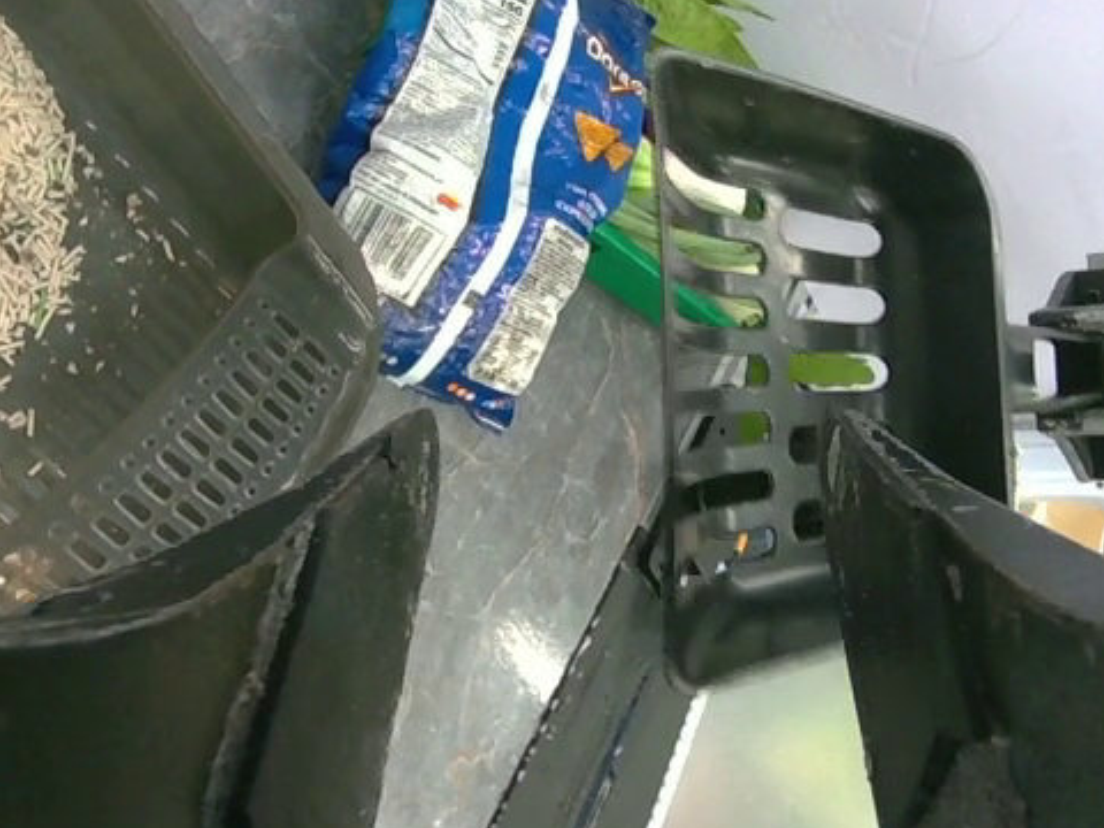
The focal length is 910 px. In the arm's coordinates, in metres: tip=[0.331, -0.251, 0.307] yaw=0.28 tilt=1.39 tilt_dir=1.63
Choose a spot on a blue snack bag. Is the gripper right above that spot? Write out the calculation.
Blue snack bag: at (481, 141)
Going straight down, the gripper lands at: (14, 583)
Gap right in the image: about 0.142 m
Gap up in the image: about 0.233 m
Image right, in the arm's axes = (cos(yaw), sin(yaw)) = (cos(0.28), sin(0.28)) = (0.961, 0.276)
Image up, in the arm's axes = (-sin(yaw), cos(yaw)) = (-0.276, 0.961)
Move = gap right * image right + gap up * image up = 0.142 * (0.961, 0.276) + 0.233 * (-0.276, 0.961) = (0.072, 0.263) m
New position = tip + move = (0.331, -0.251) + (0.072, 0.263) = (0.403, 0.012) m
Distance to move = sqrt(0.072^2 + 0.263^2) = 0.273 m
Lined up (within 0.02 m)? 0.273 >= 0.02, so no
